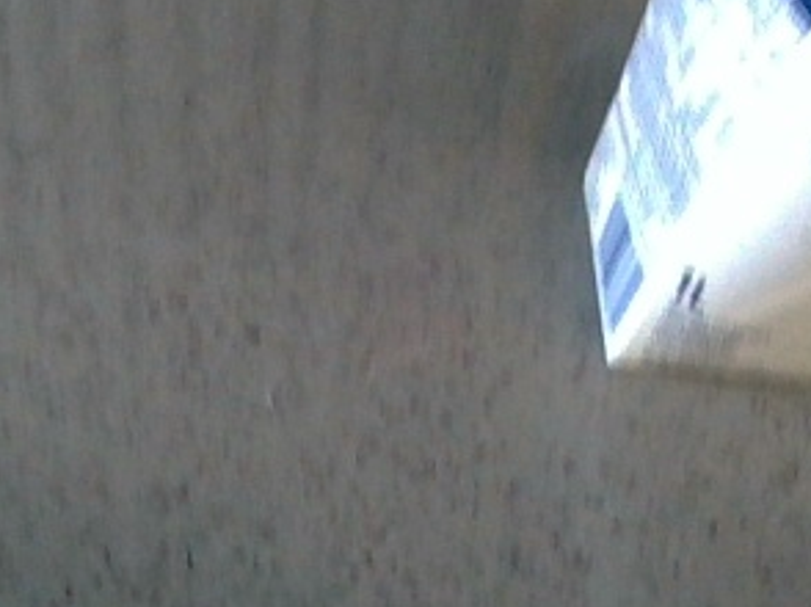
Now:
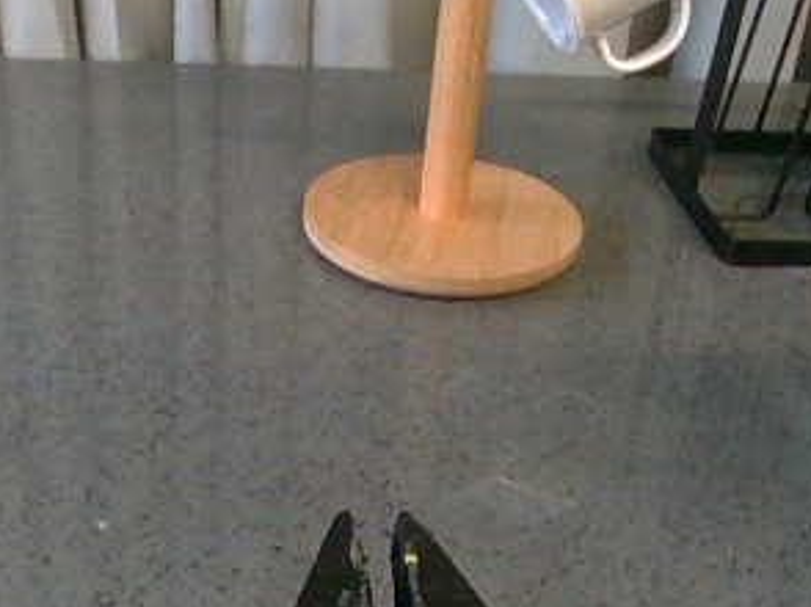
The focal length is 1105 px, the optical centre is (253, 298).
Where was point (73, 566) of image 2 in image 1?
[170, 163]
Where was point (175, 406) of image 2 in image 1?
[279, 25]
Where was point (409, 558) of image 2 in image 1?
on the gripper
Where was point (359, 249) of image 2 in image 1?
out of view
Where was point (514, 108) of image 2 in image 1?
out of view
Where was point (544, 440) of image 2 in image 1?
hidden
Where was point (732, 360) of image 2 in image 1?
out of view
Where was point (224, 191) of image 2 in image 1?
out of view
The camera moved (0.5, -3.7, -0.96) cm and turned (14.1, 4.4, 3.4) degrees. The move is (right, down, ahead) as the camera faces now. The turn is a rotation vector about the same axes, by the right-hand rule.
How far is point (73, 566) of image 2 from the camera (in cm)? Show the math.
In image 1: (170, 163)
Lens distortion: small
Without the rotation = (170, 163) rotated by (-14.1, -4.4, -3.4) degrees = (84, 444)
Disparity in y = 444 - 566 = -122 px
Pixels from centre = 444 - 298 = 146 px
Depth = (focal length * move down - pixels from centre * move ahead) / disparity = (1105 * (-3.7) - 146 * (-0.96)) / (-122) = (-4088.5 - (-140.16)) / (-122) = -3948.34 / (-122) = 32.4 cm
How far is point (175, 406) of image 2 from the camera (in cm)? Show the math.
In image 1: (279, 25)
Lens distortion: small
Without the rotation = (279, 25) rotated by (-14.1, -4.4, -3.4) degrees = (186, 304)
Disparity in y = 304 - 406 = -102 px
Pixels from centre = 304 - 298 = 6 px
Depth = (focal length * move down - pixels from centre * move ahead) / disparity = (1105 * (-3.7) - 6 * (-0.96)) / (-102) = (-4088.5 - (-5.76)) / (-102) = -4082.74 / (-102) = 40.0 cm
